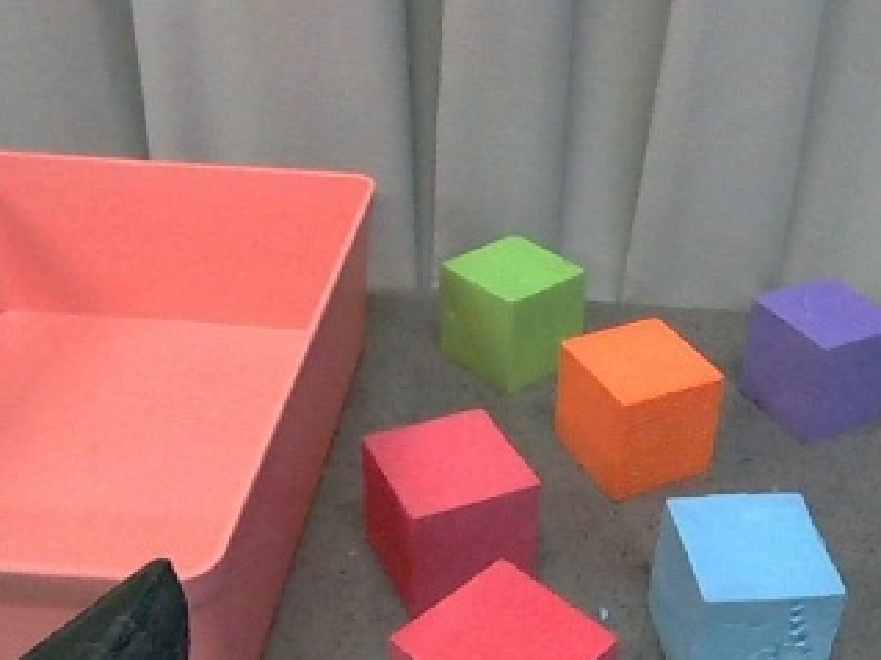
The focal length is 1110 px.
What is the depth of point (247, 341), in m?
0.656
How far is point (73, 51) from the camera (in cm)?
66.3
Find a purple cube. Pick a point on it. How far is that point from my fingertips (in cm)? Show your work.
Where the fingertips would meet: at (648, 602), depth ≈ 10.2 cm
Purple cube: at (824, 346), depth ≈ 57.8 cm
Forward = object depth − fingertip depth = 57.8 − 10.2 = 47.6 cm
Right of the fingertips ≈ 14.0 cm
Down from the fingertips ≈ -4.8 cm
Distance = √(forward² + right² + down²) = √(47.6² + 14.0² + (-4.8)²) = 49.8 cm
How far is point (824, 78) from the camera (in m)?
0.658
